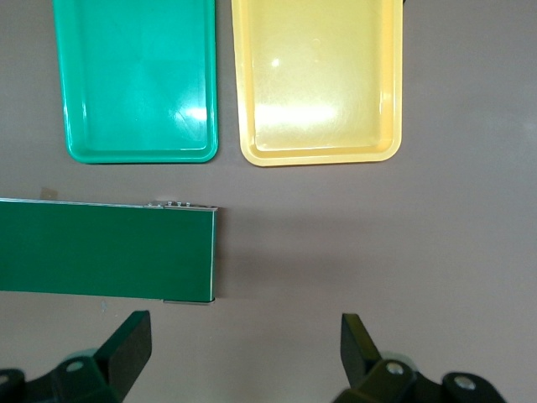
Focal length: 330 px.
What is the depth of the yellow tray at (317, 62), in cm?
53.7
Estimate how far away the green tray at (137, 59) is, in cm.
53.6
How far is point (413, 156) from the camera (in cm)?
55.7
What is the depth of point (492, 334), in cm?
60.2
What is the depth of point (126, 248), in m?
0.512
